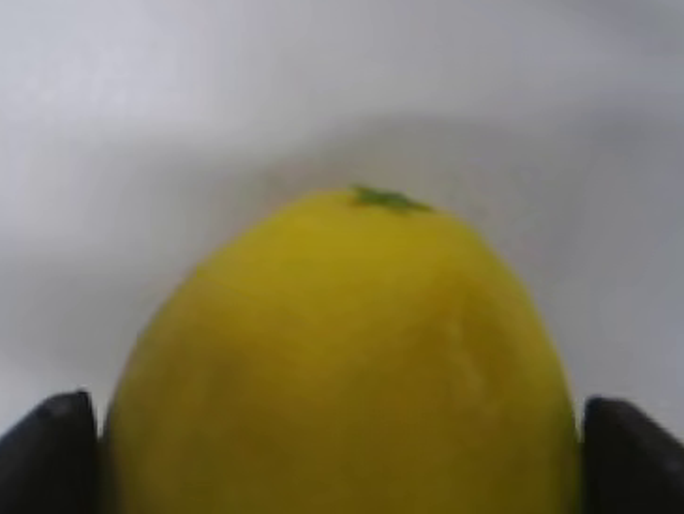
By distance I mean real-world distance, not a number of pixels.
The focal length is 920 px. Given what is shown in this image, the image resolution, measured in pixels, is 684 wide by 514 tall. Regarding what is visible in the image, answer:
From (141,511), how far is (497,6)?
8.5cm

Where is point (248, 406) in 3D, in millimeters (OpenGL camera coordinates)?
(-10, -15, -95)

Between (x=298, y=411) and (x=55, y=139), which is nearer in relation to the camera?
(x=298, y=411)

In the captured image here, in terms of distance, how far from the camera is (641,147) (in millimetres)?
140

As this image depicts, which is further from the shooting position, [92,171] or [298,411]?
[92,171]

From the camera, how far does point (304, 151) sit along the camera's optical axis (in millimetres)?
138

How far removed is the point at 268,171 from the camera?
0.455 feet

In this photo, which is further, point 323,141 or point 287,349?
point 323,141

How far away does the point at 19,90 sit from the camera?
0.134m

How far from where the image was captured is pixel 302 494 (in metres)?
0.092

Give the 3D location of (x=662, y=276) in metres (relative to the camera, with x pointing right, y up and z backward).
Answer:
(0.050, -0.003, -0.145)

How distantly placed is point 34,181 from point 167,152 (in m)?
0.020

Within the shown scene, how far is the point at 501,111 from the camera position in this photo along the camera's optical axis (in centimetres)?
13.8

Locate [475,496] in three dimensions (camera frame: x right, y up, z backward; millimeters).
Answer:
(14, -24, -96)

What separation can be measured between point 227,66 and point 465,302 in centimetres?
5.5

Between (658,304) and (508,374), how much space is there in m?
0.053

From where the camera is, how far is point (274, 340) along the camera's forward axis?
0.097 meters

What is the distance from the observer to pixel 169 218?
0.139 metres

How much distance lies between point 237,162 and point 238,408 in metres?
0.052

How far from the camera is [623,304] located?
0.146 m

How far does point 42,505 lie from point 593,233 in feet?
0.291
